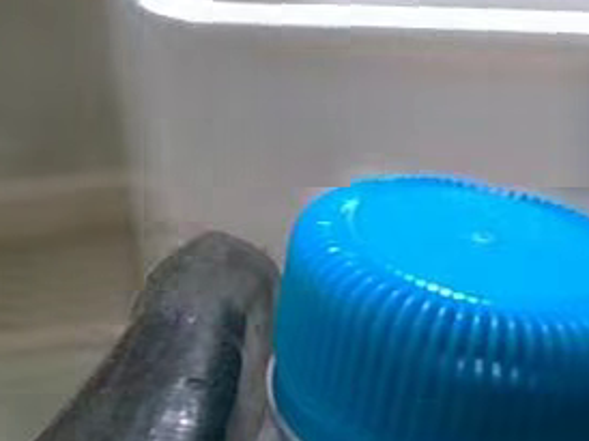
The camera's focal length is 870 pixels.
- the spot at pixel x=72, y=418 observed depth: 0.068m
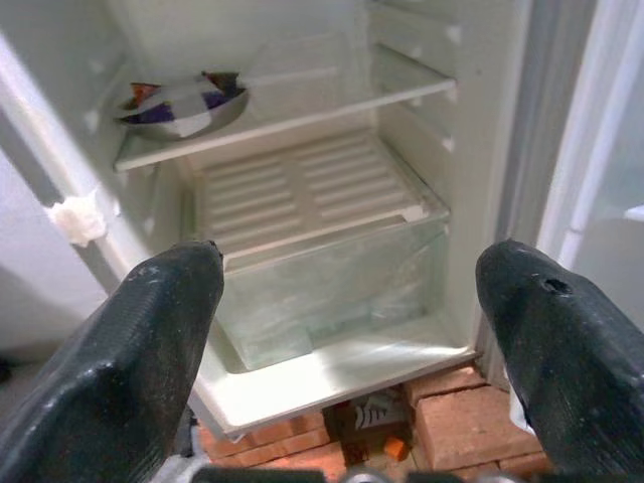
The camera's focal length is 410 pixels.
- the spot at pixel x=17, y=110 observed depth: 0.300m
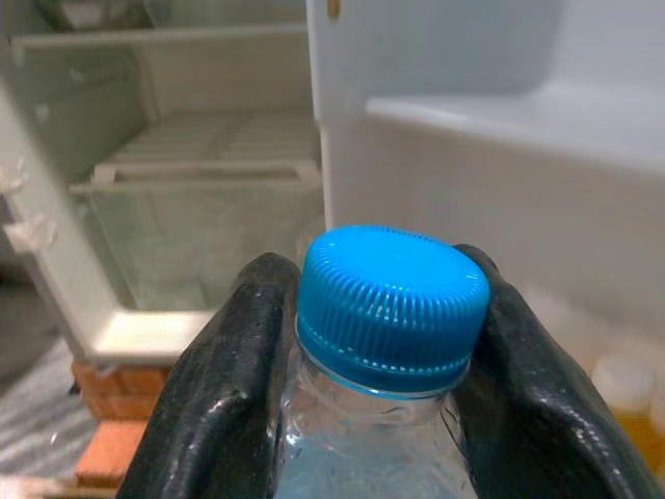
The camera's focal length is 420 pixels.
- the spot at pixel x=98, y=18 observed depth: 0.468m
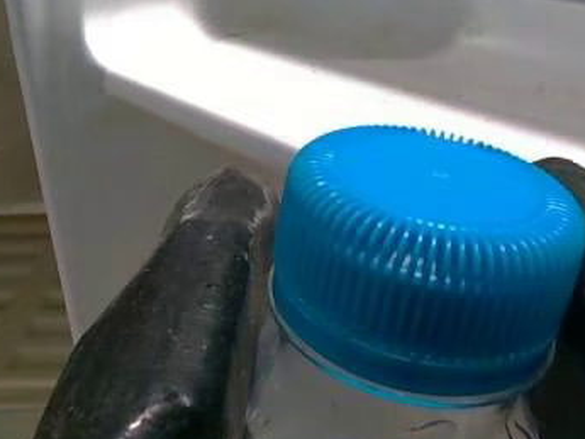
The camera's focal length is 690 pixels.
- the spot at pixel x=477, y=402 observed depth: 0.064m
